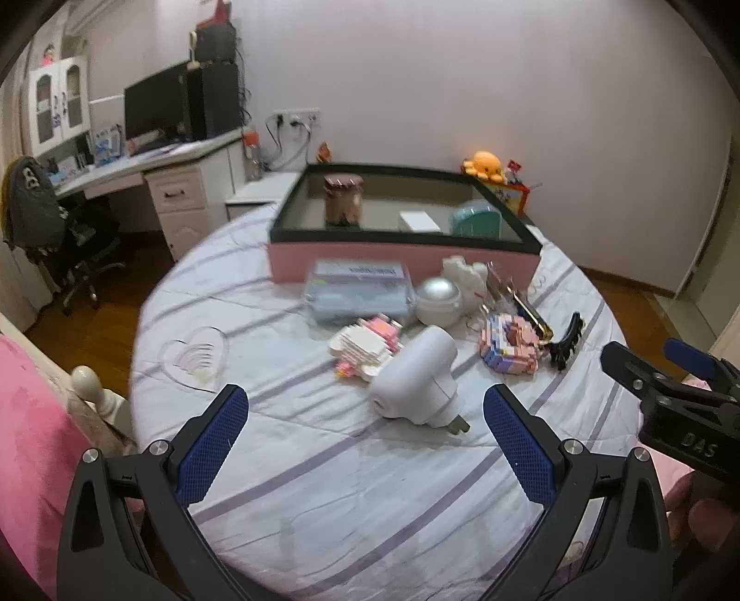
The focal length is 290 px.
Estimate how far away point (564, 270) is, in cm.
32.7
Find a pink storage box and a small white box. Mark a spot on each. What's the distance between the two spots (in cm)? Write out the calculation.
Pink storage box: pixel (402, 263), depth ≈ 26.1 cm
Small white box: pixel (418, 222), depth ≈ 33.6 cm
Difference across the image ≈ 7.1 cm
Depth difference = 33.6 − 26.1 = 7.5 cm
Total distance = √(difference across the image² + depth difference²) = √(7.1² + 7.5²) = 10.3 cm
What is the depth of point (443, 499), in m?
0.136
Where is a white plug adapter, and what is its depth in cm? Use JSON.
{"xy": [416, 379], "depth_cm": 15.6}
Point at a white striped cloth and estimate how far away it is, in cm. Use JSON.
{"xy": [351, 499], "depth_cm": 13.7}
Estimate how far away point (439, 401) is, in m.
0.156
